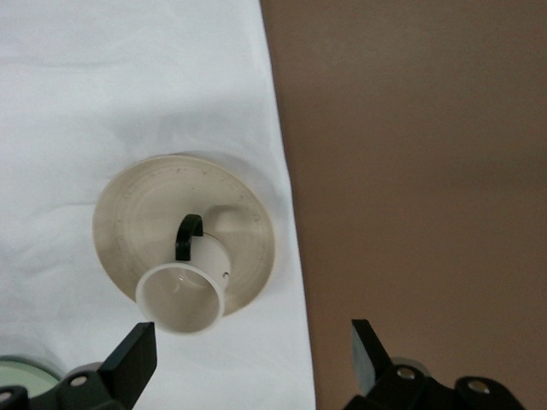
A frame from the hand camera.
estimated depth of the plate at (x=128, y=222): 41.7 centimetres
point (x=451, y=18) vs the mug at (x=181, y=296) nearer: point (x=451, y=18)
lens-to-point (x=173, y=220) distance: 41.7 centimetres
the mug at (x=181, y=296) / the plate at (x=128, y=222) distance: 12.2 centimetres
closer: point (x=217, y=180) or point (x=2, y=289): point (x=217, y=180)
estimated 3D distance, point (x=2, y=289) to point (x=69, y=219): 16.8 centimetres
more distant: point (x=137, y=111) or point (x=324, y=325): point (x=324, y=325)
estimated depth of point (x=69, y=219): 42.8 centimetres
